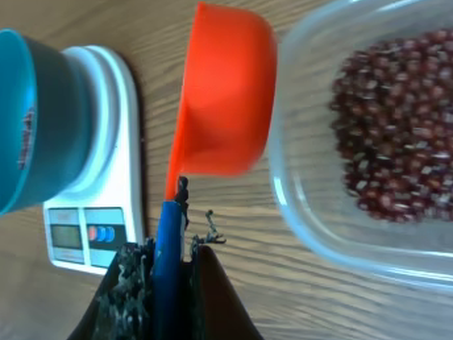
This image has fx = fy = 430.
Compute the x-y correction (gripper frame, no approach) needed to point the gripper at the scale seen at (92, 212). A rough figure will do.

left 8 centimetres, down 18 centimetres

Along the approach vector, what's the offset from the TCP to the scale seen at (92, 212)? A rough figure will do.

25 centimetres

